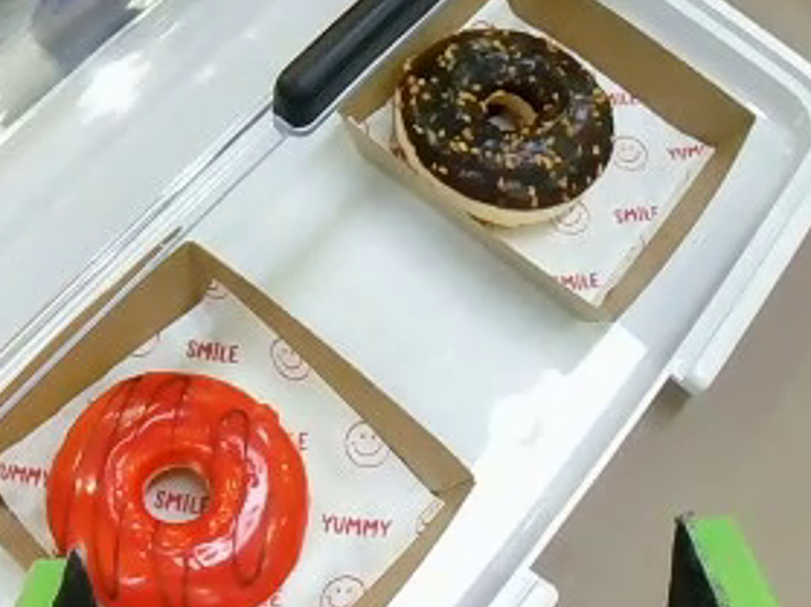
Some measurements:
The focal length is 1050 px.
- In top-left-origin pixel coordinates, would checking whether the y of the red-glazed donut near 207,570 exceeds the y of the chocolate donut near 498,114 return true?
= yes
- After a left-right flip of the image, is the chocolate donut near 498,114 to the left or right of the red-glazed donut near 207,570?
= left
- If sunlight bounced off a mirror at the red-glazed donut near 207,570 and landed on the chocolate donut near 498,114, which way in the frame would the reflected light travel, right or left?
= right
